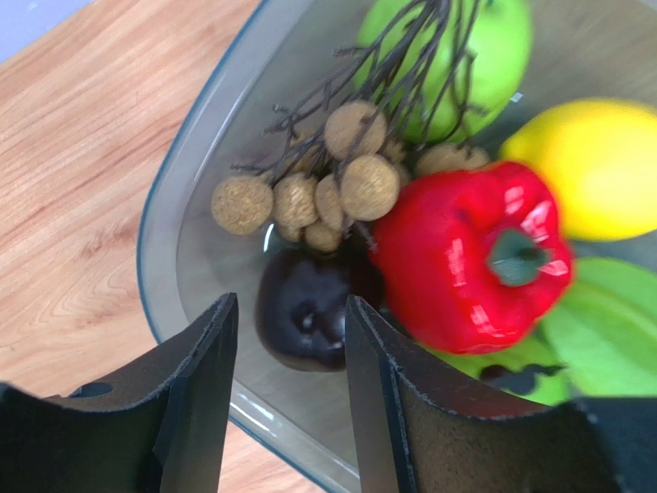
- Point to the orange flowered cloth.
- This photo doesn't show any orange flowered cloth.
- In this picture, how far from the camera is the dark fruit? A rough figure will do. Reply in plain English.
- The camera is 19 cm from the dark fruit.
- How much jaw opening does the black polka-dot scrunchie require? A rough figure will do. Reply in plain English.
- I can't find the black polka-dot scrunchie in this picture.
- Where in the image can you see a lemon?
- (612,165)
